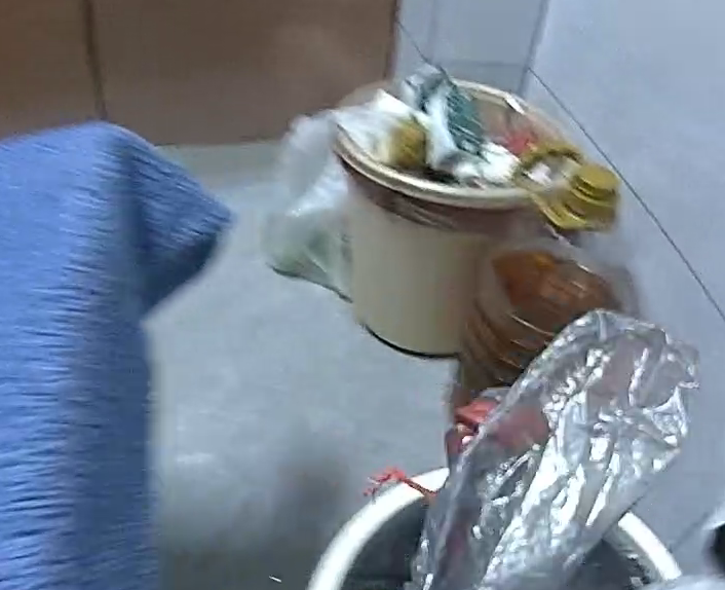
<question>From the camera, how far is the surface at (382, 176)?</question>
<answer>Looks like 620 millimeters.</answer>
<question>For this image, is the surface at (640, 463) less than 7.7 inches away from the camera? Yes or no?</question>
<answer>Yes</answer>
